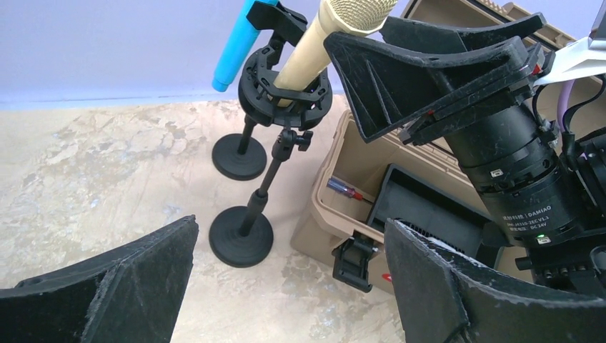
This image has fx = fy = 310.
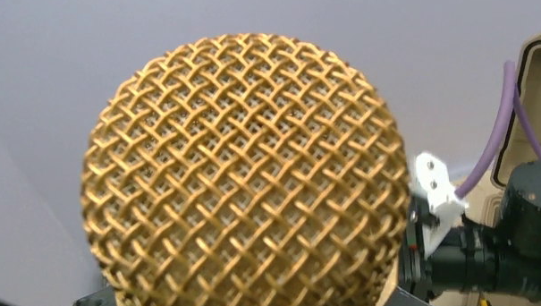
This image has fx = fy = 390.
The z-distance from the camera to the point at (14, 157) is 645 mm.
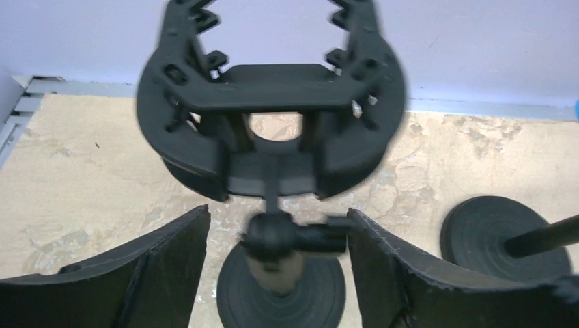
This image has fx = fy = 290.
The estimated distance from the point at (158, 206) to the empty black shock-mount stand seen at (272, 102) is 243 mm.
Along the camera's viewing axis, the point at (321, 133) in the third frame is 108 mm out.
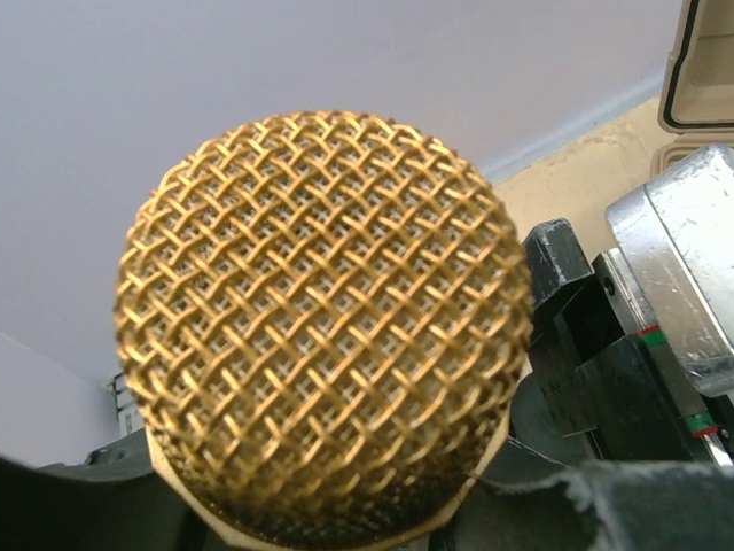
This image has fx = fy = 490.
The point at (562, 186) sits 660 mm from the camera.
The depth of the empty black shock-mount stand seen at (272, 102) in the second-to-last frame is 91 mm.
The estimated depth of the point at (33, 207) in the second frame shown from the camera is 677 mm.
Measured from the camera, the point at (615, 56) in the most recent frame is 664 mm away.
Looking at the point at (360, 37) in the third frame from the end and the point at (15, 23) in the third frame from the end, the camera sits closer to the point at (15, 23) in the third frame from the end.
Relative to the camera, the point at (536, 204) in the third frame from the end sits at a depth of 248 mm.
